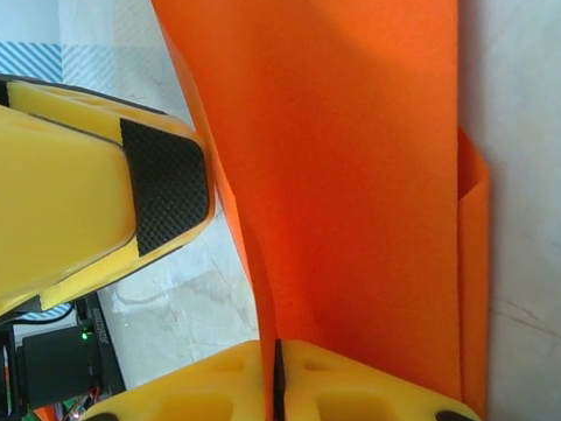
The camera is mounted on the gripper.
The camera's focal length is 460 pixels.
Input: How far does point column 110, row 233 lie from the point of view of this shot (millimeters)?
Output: 67 mm, roughly.
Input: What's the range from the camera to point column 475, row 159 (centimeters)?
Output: About 6.2 cm from the camera.
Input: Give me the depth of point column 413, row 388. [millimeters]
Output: It's roughly 71 mm from the lens.
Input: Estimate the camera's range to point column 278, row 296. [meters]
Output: Its depth is about 0.106 m.
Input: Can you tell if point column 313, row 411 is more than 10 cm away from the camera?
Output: No
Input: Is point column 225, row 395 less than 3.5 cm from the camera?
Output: No
